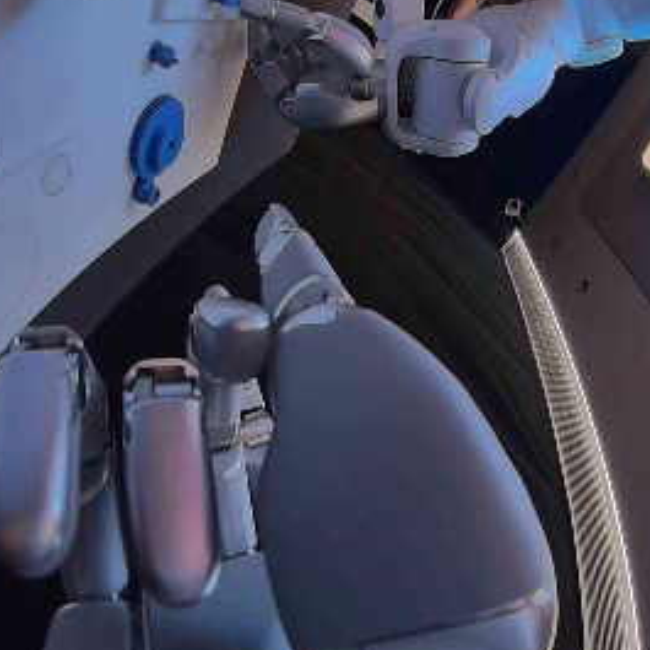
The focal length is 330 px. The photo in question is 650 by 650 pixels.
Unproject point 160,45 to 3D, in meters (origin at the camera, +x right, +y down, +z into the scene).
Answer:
(-0.115, -0.163, 0.188)

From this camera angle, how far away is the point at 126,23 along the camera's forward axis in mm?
151

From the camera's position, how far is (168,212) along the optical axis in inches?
14.10

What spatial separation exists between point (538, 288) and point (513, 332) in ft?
2.66

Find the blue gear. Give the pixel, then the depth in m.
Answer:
[160,138], 0.234 m

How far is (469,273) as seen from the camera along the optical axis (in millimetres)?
2205

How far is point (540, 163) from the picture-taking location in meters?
2.81

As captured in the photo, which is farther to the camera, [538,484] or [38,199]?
[538,484]

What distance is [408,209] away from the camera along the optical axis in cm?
210.1

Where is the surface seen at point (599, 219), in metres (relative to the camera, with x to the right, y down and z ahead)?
(2.328, -0.751, 2.204)

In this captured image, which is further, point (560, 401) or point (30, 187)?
point (560, 401)

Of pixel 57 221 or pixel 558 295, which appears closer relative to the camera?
pixel 57 221

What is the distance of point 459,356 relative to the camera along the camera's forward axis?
1478 millimetres

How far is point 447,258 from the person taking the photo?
2070mm

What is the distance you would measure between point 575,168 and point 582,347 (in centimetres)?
163.4

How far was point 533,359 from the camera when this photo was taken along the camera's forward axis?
7.252 feet

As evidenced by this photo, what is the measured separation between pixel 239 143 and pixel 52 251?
33.7 centimetres

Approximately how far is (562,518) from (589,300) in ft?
4.87
